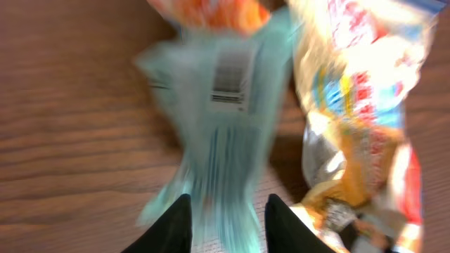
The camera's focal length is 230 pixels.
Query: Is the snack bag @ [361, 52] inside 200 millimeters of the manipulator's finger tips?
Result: Yes
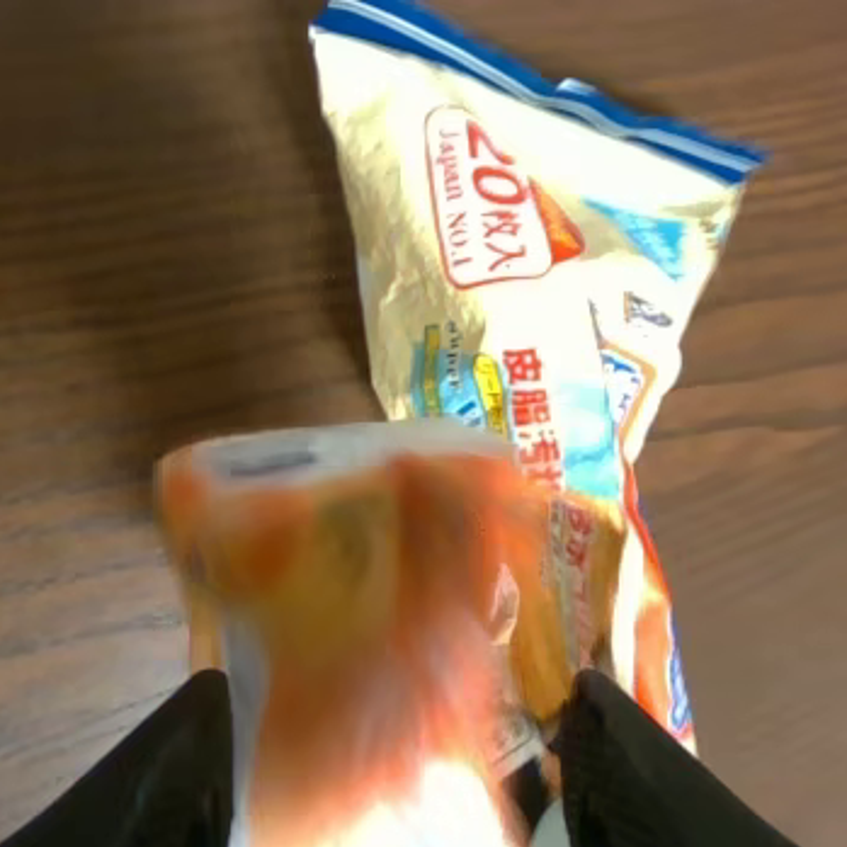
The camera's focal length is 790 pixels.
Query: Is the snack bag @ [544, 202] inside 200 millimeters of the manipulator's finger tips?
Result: Yes
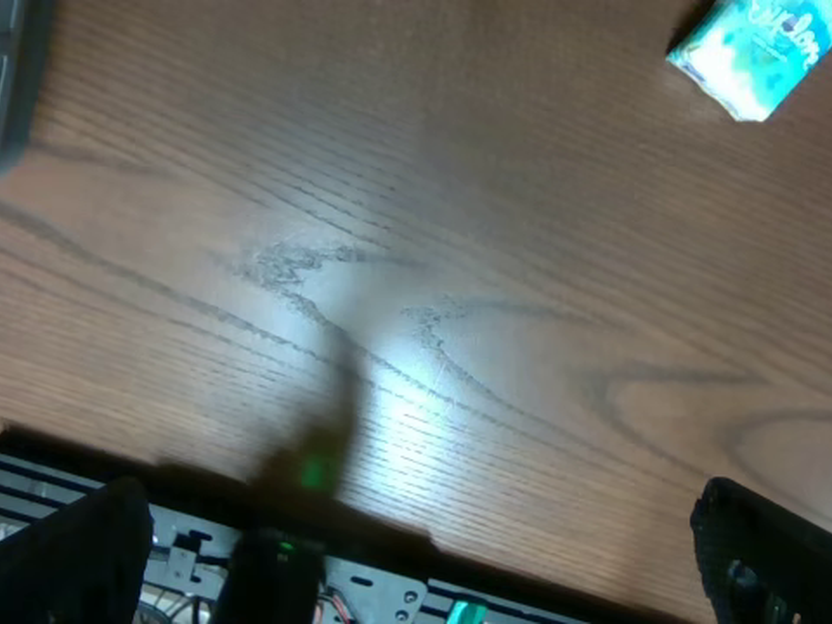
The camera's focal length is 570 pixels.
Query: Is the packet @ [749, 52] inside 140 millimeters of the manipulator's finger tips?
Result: No
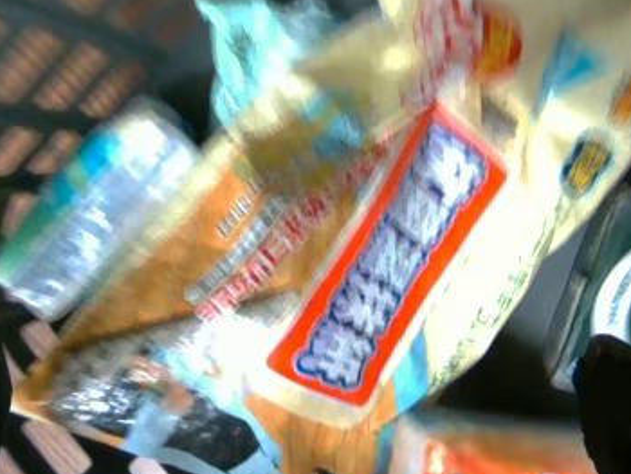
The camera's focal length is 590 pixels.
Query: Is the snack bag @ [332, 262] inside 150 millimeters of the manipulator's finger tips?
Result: Yes
